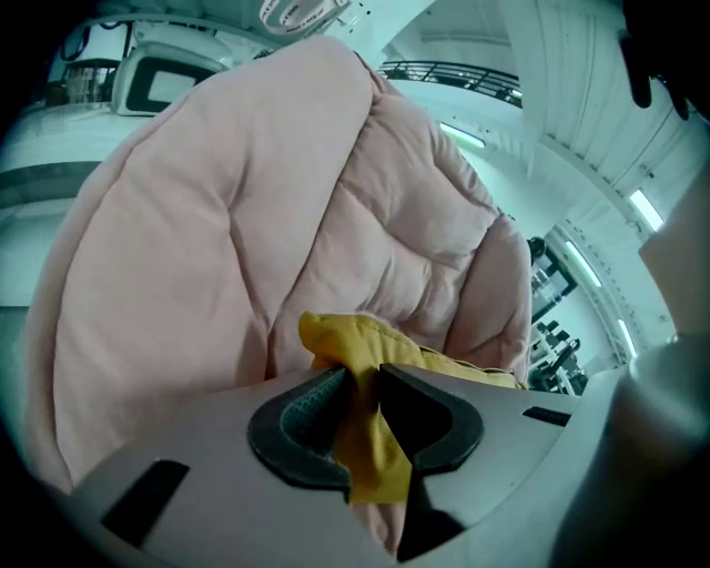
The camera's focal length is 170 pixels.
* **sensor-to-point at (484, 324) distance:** 0.317 m.
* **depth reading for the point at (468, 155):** 2.850 m.
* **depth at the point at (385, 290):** 0.280 m.
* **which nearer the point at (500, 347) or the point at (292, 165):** The point at (292, 165).
